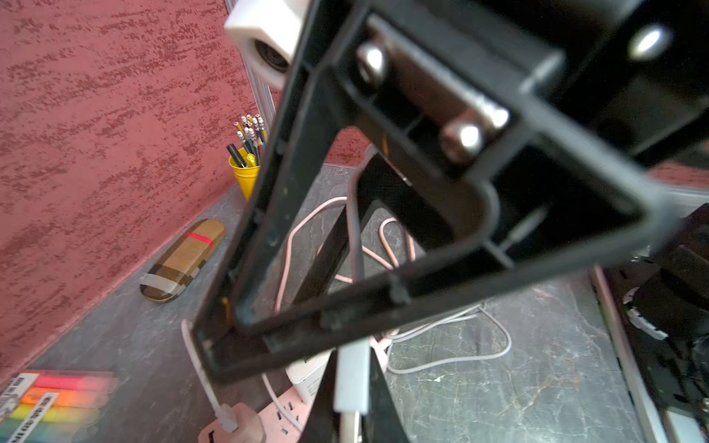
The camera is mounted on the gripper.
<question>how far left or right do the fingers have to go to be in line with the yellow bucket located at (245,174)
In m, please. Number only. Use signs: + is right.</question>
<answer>-0.193</answer>
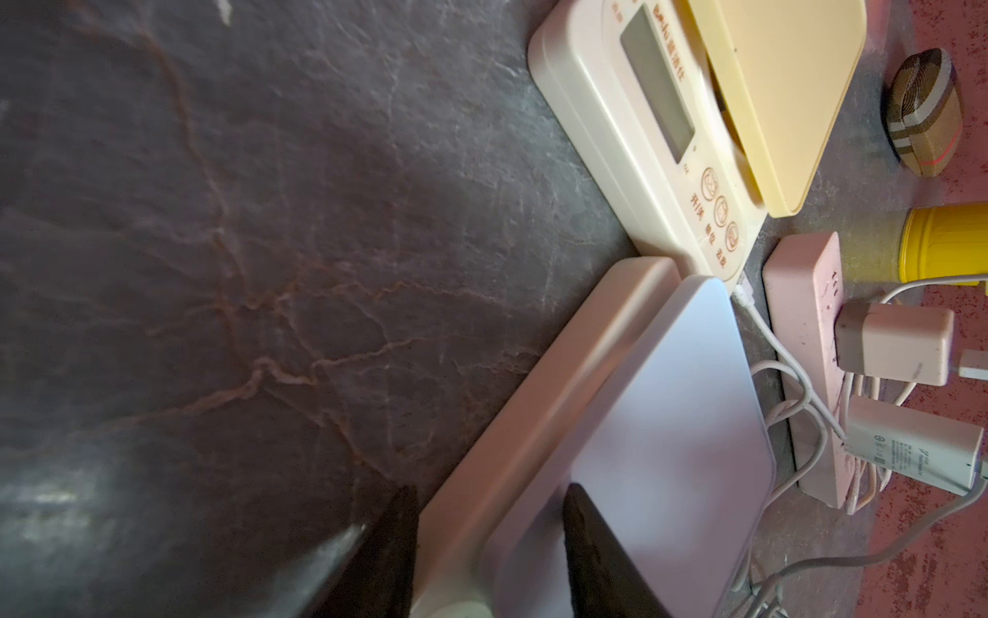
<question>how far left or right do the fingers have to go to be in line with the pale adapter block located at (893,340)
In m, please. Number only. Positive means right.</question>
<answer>0.237</answer>
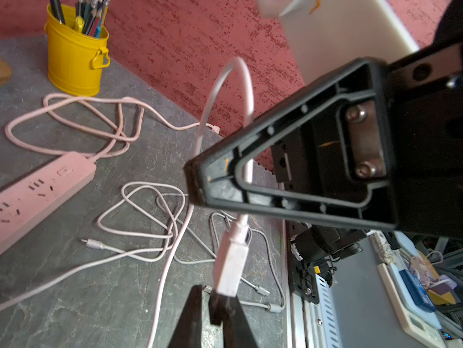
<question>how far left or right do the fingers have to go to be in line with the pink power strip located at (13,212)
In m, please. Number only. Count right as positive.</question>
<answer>-0.219</answer>
